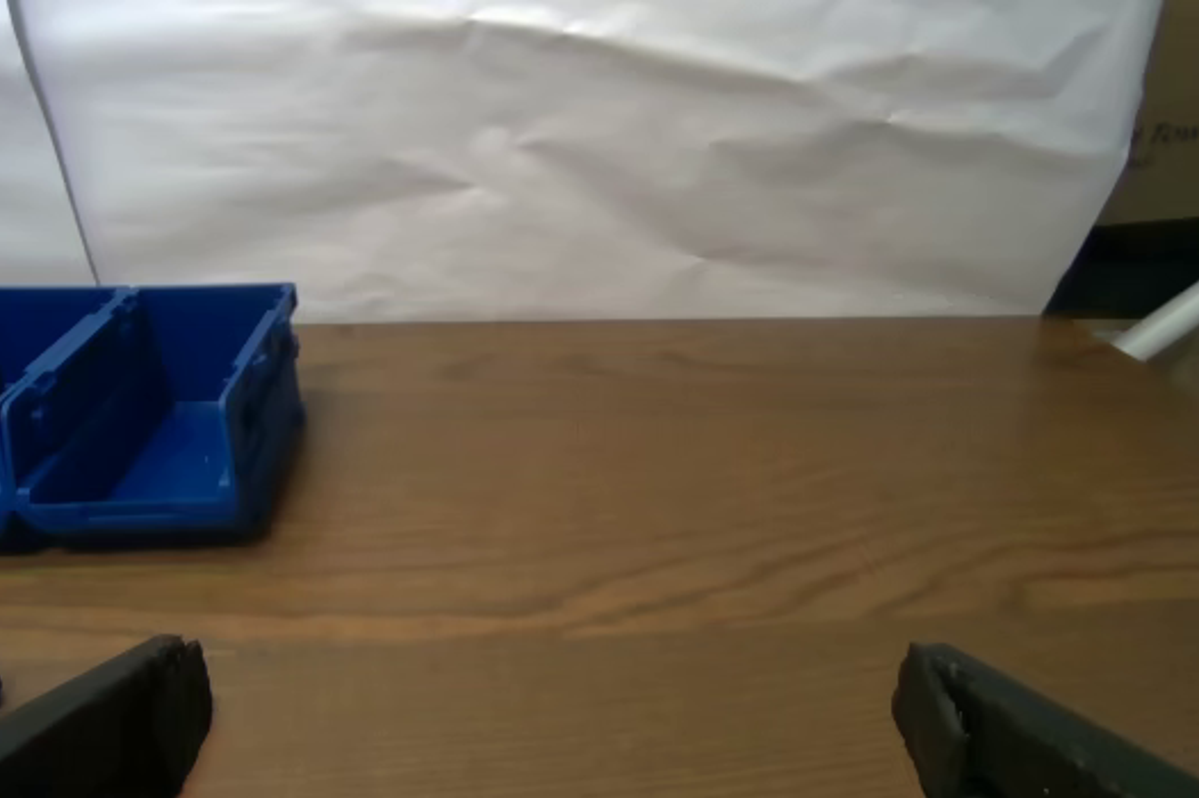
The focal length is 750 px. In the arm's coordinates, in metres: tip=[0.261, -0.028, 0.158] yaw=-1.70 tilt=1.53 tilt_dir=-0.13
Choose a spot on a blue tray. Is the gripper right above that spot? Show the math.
Blue tray: at (62, 434)
Going straight down, the gripper lands: below the image
Gap right in the image ≈ -0.247 m
Gap up in the image ≈ 0.235 m
Image right, in the arm's axes = (cos(yaw), sin(yaw)) = (cos(-1.70), sin(-1.70)) = (-0.129, -0.992)
Image up, in the arm's axes = (-sin(yaw), cos(yaw)) = (0.992, -0.129)
Move = gap right × image right + gap up × image up = -0.247 × (-0.129, -0.992) + 0.235 × (0.992, -0.129) = (0.265, 0.215) m
Goal = tip + move = (0.261, -0.028) + (0.265, 0.215) = (0.526, 0.187) m
Distance to move = √(0.265² + 0.215²) = 0.341 m
Lined up (within 0.02 m)? 0.341 ≥ 0.02, so no
